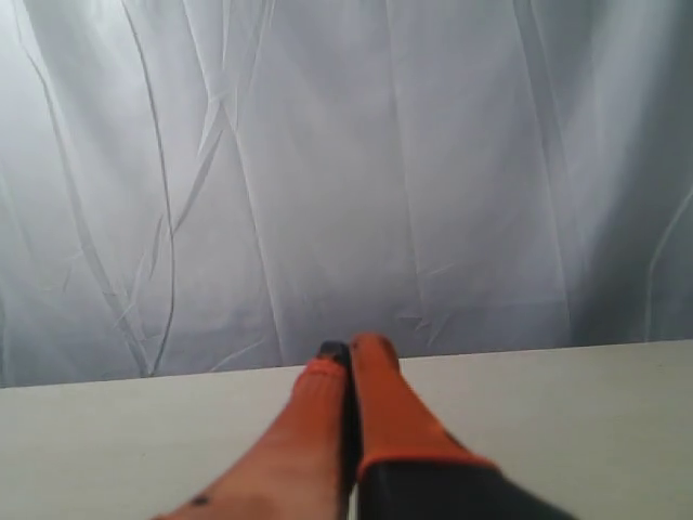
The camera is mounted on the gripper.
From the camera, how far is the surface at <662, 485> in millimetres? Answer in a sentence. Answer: The distance from the camera to the surface at <662, 485> comes out to 496 millimeters.
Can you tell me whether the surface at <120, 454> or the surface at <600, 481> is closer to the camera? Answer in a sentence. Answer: The surface at <120, 454> and the surface at <600, 481> differ in depth, and the closer of them is the surface at <600, 481>.
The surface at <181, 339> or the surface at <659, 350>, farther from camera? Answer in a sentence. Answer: Seen from the camera, of the surface at <181, 339> and the surface at <659, 350> the further one is the surface at <181, 339>.
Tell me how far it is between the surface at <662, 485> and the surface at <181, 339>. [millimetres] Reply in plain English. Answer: Straight-line distance, the surface at <662, 485> to the surface at <181, 339>: 747 millimeters.
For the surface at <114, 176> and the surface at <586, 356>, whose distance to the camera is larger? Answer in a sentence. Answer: Comparing how far the surface at <114, 176> and the surface at <586, 356> are from the camera, the farther is the surface at <114, 176>.
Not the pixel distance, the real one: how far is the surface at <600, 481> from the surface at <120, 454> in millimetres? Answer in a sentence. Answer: The Euclidean distance from the surface at <600, 481> to the surface at <120, 454> measures 532 millimeters.
